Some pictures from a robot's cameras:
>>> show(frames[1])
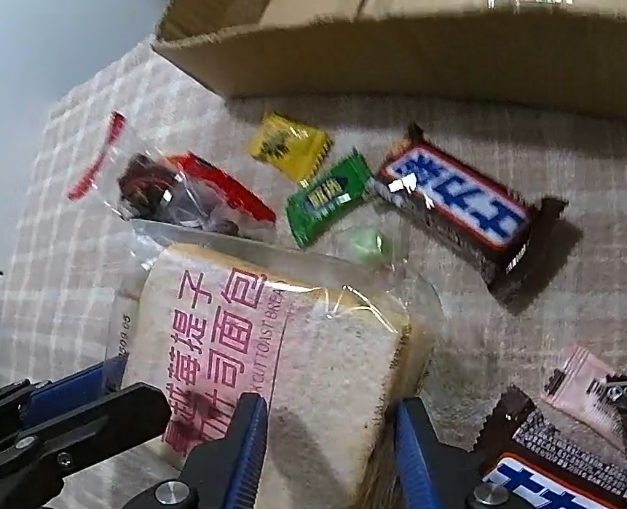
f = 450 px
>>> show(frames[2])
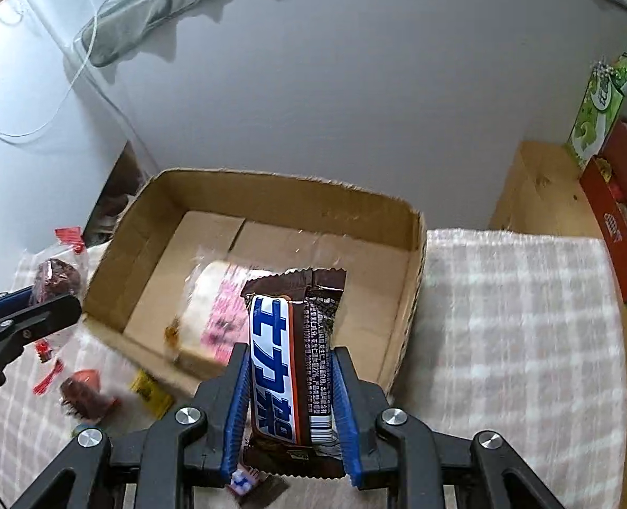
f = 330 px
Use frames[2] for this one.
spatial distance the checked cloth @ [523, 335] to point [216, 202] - 303 millimeters.
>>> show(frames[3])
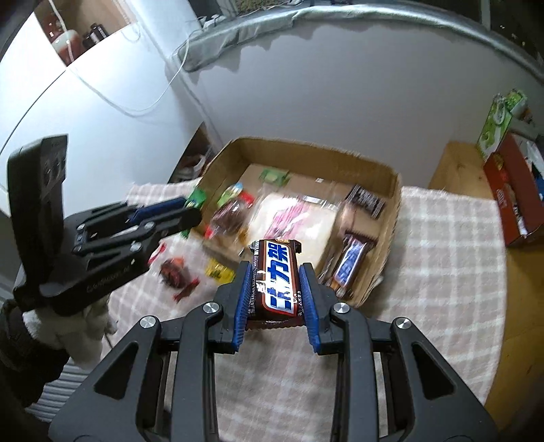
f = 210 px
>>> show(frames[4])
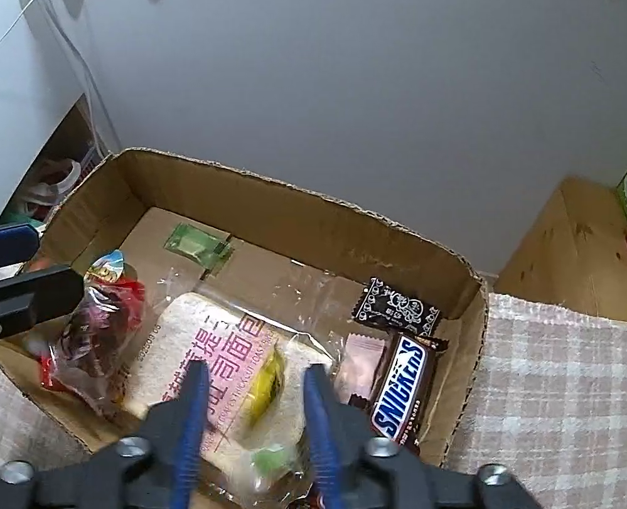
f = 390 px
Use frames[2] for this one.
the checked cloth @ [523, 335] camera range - 217 millimeters.
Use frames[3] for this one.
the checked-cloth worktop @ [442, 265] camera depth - 198 millimeters.
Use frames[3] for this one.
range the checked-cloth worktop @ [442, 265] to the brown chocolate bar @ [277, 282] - 235 millimeters.
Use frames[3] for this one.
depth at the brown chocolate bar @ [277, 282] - 108 millimeters.
